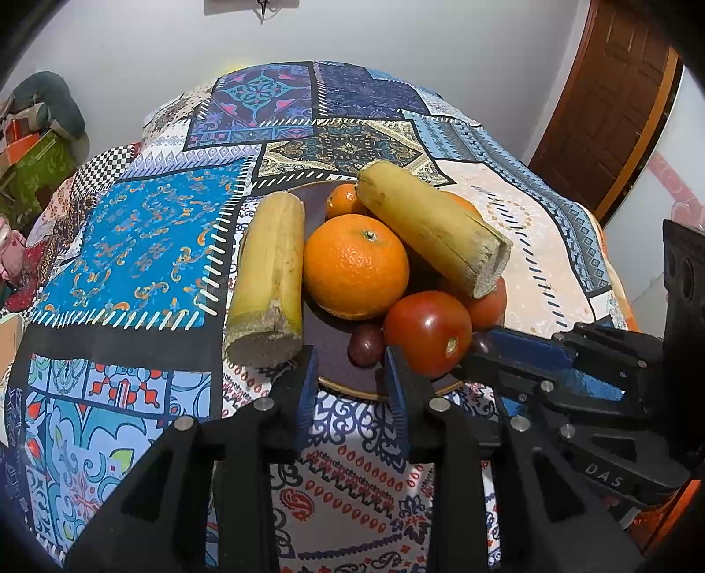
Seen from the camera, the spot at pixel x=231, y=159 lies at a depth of 314 millimetres.
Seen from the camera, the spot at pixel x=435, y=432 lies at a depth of 69 millimetres.
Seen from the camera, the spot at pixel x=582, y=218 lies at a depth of 258 millimetres.
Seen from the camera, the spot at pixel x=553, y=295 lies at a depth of 209 millimetres.
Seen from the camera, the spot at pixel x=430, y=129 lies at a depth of 399 millimetres.
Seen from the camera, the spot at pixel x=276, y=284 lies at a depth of 111 millimetres.
